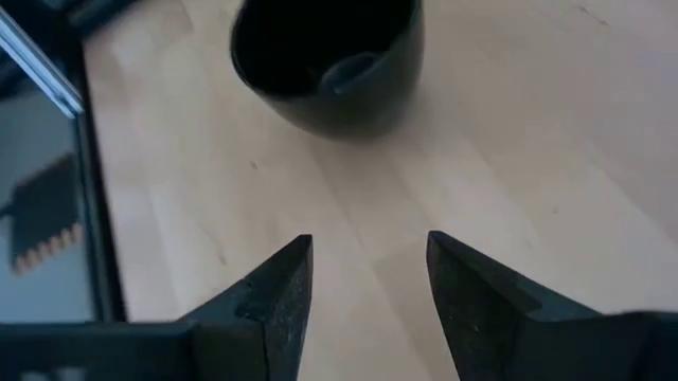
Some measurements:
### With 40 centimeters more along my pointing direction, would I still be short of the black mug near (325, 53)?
no

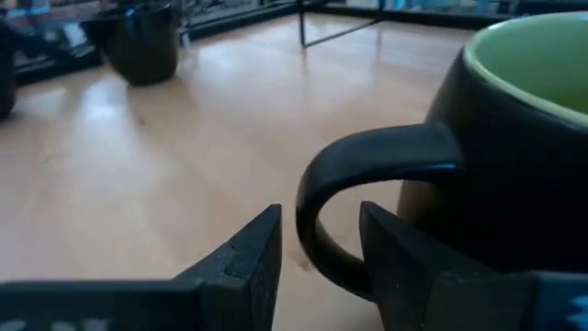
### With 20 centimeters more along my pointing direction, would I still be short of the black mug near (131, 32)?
yes

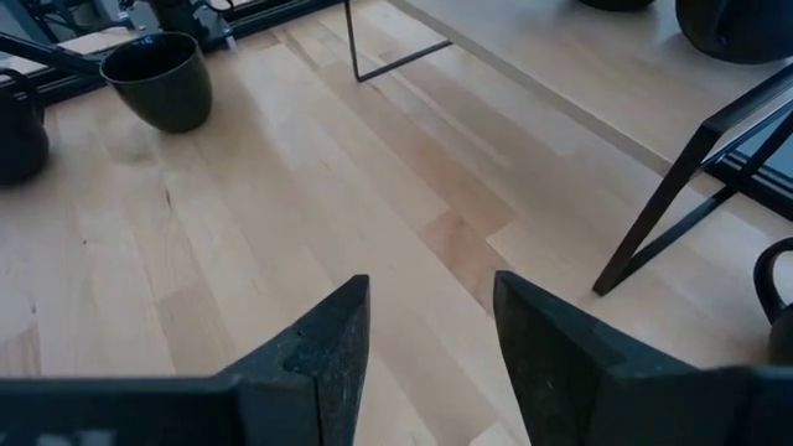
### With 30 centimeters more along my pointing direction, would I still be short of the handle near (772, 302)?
no

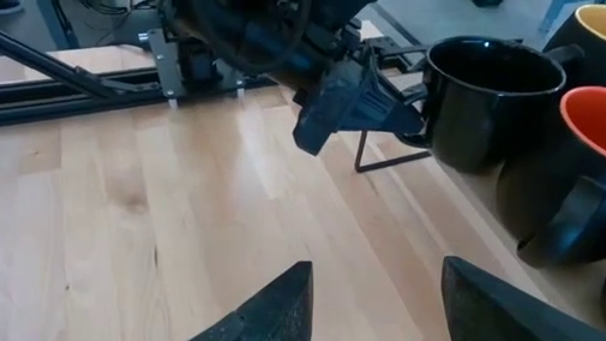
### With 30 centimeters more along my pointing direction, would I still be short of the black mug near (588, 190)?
no

